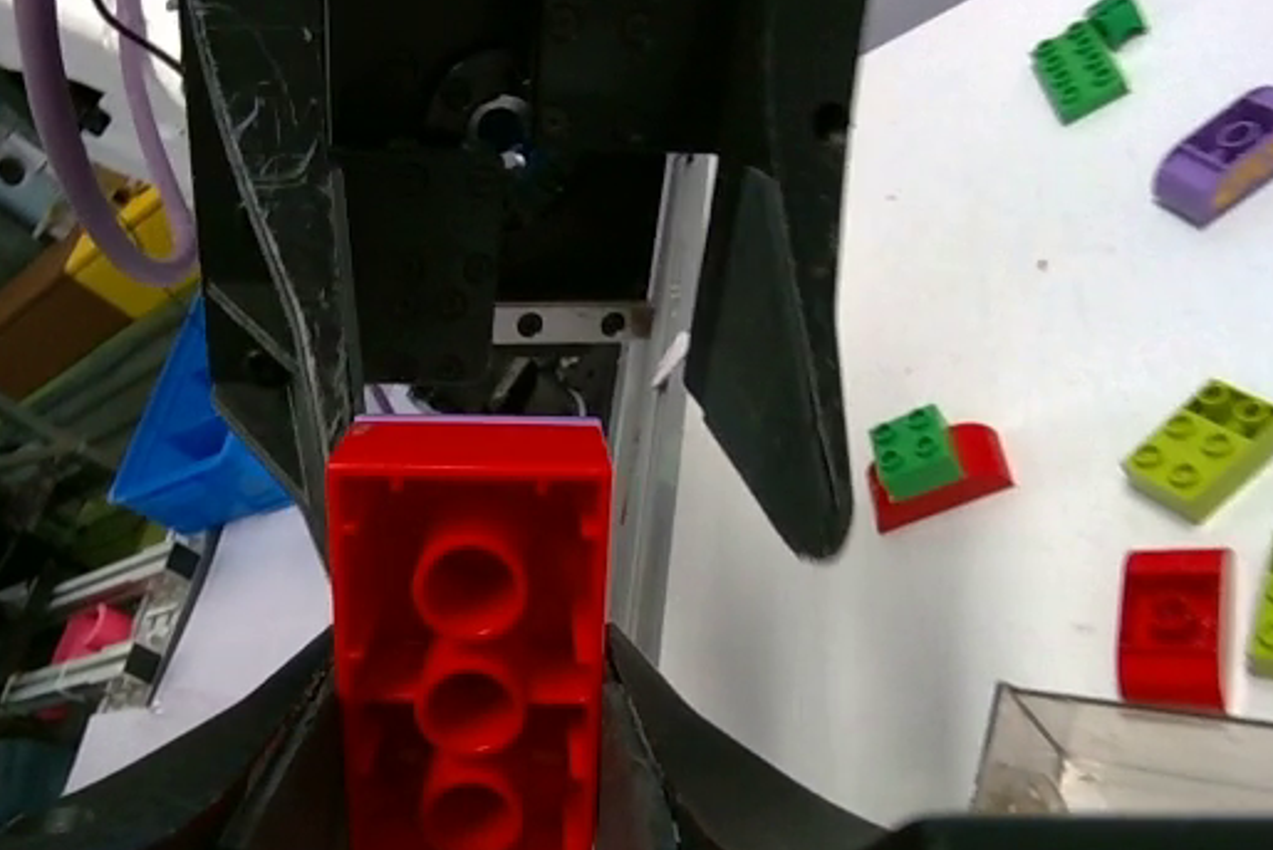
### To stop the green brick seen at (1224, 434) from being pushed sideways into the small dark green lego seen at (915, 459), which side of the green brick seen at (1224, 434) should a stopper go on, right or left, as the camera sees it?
left

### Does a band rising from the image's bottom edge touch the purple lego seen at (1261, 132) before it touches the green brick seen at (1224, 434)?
no

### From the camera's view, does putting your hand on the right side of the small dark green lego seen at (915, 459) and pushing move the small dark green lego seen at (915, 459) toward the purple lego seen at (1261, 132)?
no

